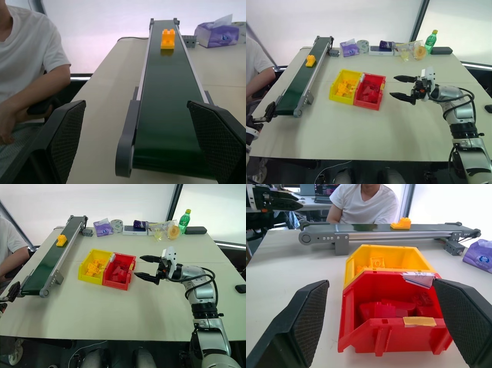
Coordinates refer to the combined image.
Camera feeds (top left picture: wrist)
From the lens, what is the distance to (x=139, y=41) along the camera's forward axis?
659mm

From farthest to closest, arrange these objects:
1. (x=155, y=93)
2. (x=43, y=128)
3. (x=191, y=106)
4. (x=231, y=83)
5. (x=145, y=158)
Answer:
(x=231, y=83) > (x=155, y=93) > (x=145, y=158) > (x=191, y=106) > (x=43, y=128)

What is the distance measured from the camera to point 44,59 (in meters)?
0.66

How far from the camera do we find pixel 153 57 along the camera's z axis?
318 millimetres

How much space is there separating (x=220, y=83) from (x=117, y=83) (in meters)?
0.25

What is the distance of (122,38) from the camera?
2.412 ft

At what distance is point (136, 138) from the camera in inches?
5.73

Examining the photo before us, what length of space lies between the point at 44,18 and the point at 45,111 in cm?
41.5

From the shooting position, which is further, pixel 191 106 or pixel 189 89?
pixel 189 89

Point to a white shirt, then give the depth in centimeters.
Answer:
[27, 53], 62.0 centimeters

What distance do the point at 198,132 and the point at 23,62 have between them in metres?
0.72

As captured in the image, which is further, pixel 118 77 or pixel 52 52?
pixel 52 52

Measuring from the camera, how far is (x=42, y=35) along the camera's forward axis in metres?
0.65

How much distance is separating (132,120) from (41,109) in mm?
552

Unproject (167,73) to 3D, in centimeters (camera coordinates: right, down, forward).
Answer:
(7.6, -3.3, 25.7)

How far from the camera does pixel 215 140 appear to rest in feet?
0.24

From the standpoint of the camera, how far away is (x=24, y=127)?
0.63m

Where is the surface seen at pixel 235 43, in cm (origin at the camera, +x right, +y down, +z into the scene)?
(41.2, -18.0, 54.7)
